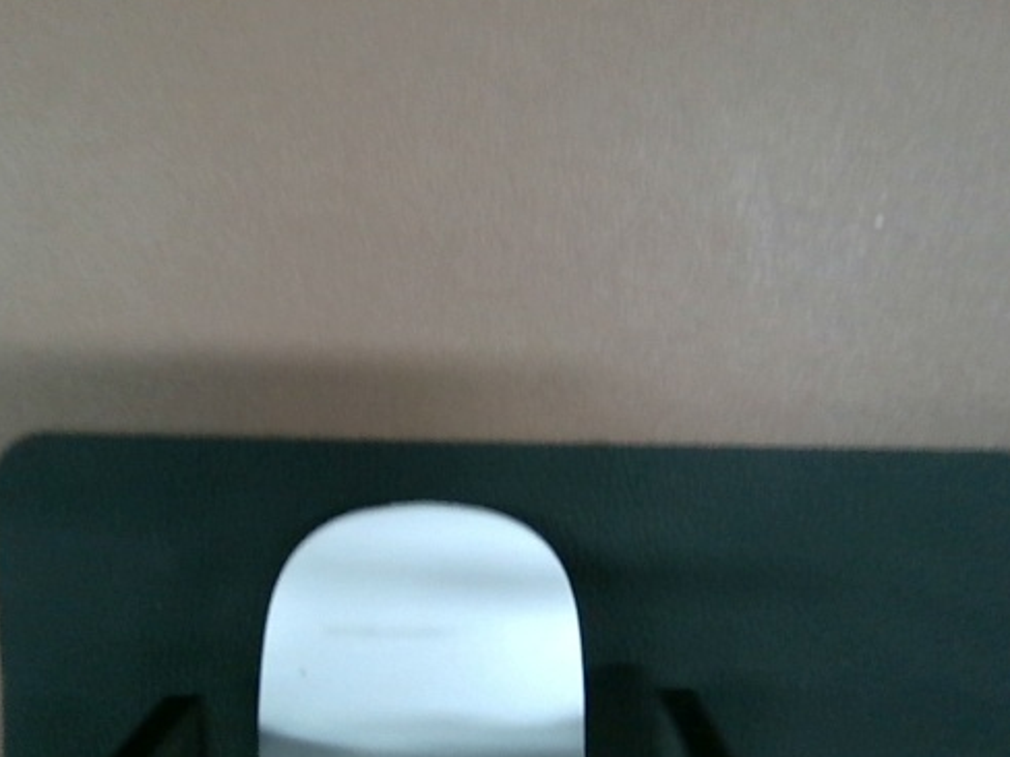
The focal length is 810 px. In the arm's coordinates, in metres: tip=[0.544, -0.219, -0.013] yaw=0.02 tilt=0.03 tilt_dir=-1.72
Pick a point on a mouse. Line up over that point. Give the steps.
Mouse: pixel (421, 698)
Spot straight below the gripper: (434, 711)
Error right in the image: about 0.000 m
Error up in the image: about 0.012 m
Image right, in the arm's axes = (cos(yaw), sin(yaw)) = (cos(0.02), sin(0.02)) = (1.000, 0.020)
Image up, in the arm's axes = (-sin(yaw), cos(yaw)) = (-0.020, 1.000)
Move = error right * image right + error up * image up = 0.000 * (1.000, 0.020) + 0.012 * (-0.020, 1.000) = (0.000, 0.012) m
Goal = tip + move = (0.544, -0.219) + (0.000, 0.012) = (0.544, -0.207) m
Distance to move = sqrt(0.000^2 + 0.012^2) = 0.012 m
Already lined up (within 0.02 m)? 0.012 < 0.02, so yes
